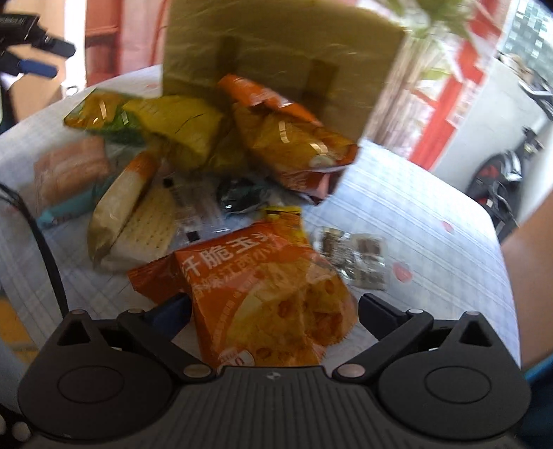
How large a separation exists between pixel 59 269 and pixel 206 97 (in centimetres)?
25.5

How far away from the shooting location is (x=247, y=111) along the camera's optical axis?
0.20 m

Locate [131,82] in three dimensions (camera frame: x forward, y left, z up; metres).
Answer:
(0.450, 0.317, 0.315)

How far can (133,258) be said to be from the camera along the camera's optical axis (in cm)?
18.2

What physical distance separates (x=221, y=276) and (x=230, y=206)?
0.12 meters

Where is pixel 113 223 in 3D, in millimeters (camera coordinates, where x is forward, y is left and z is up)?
(170, 122, 2)

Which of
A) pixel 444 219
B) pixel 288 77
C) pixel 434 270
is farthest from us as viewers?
pixel 444 219

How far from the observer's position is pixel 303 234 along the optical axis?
23.8 cm

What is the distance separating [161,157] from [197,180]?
45mm

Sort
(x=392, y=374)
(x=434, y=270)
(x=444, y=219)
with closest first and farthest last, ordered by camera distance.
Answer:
1. (x=392, y=374)
2. (x=434, y=270)
3. (x=444, y=219)

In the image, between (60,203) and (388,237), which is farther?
(388,237)

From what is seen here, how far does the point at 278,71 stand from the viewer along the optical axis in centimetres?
23.8

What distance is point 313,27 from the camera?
19.3cm

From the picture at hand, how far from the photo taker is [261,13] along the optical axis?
0.655 ft

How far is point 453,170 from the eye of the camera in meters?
1.34

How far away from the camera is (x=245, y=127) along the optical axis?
20.7 cm

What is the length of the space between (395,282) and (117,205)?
265 millimetres

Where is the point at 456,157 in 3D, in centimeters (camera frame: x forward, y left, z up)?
(129.1, -110.4, 41.6)

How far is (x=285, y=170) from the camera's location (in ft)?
0.69

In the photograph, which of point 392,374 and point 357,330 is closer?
point 392,374

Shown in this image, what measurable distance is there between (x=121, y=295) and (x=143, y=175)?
0.10m

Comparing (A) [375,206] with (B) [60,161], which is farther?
(A) [375,206]

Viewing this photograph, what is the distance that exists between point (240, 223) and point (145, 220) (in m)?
0.09
